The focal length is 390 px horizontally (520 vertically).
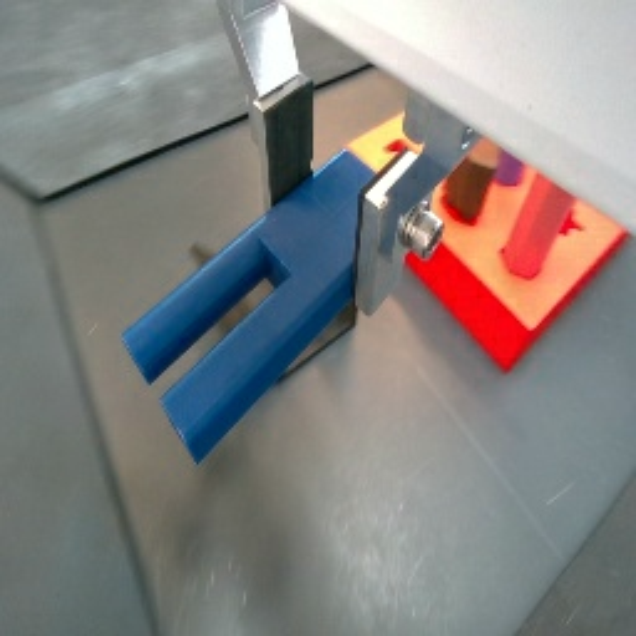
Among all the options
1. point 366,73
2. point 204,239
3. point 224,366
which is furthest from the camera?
point 366,73

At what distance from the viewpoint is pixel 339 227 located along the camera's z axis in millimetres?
134

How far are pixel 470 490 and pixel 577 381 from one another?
13.7 cm

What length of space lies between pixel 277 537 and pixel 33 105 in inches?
16.91

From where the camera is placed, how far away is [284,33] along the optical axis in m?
0.124

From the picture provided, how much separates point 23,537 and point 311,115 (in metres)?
0.239

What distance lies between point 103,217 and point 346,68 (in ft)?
1.238

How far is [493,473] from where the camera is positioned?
0.301m

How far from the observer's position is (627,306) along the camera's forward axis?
0.385 metres

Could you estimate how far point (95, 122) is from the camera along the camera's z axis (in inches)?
17.46

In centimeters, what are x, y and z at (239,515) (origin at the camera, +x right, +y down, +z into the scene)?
(-5.2, 10.8, 28.1)

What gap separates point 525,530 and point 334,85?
0.487 m

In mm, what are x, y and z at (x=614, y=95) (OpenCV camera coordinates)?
(38, -21, 48)

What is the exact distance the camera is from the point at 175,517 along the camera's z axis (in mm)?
279

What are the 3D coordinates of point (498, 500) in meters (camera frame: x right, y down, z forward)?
(0.142, 0.104, 0.291)

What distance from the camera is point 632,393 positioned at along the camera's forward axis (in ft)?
1.108

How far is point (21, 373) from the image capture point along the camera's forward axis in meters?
0.286

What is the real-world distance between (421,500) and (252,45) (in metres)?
0.258

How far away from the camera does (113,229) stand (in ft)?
1.359

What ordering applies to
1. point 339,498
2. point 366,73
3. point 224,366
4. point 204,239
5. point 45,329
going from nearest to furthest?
1. point 224,366
2. point 339,498
3. point 45,329
4. point 204,239
5. point 366,73

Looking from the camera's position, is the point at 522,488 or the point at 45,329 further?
the point at 45,329

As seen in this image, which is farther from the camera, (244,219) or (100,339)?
(244,219)

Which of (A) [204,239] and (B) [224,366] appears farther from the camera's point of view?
(A) [204,239]
